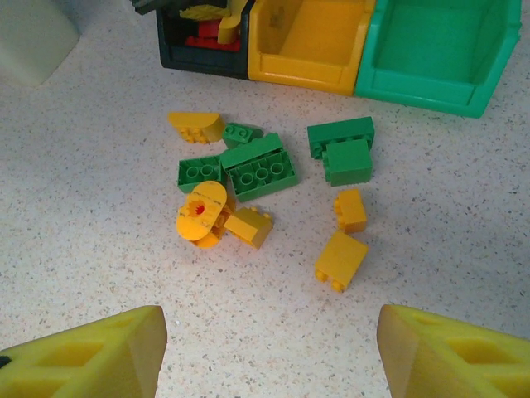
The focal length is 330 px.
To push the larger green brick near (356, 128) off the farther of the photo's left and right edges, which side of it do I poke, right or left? Right
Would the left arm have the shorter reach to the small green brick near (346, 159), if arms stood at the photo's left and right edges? No
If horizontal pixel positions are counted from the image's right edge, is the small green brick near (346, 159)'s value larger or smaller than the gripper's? Smaller
